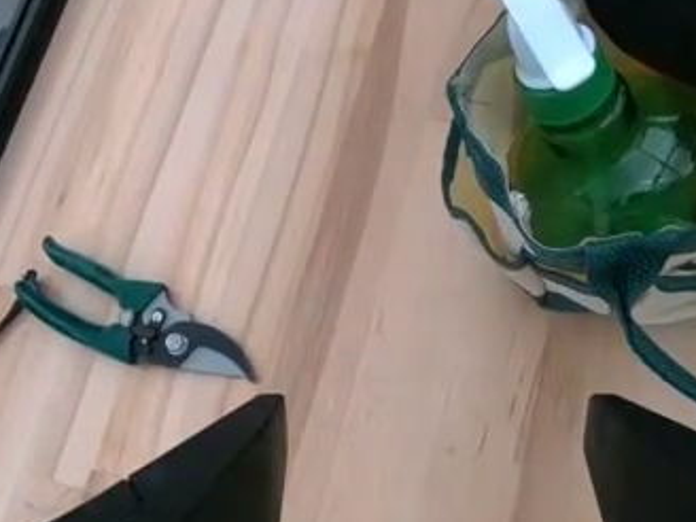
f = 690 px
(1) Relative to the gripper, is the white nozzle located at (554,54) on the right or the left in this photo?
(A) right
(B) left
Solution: A
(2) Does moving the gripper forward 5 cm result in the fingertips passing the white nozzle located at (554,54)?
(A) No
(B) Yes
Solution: A
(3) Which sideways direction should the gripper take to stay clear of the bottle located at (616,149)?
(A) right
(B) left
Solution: B
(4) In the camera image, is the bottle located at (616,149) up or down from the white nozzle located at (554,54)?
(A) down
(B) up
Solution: A
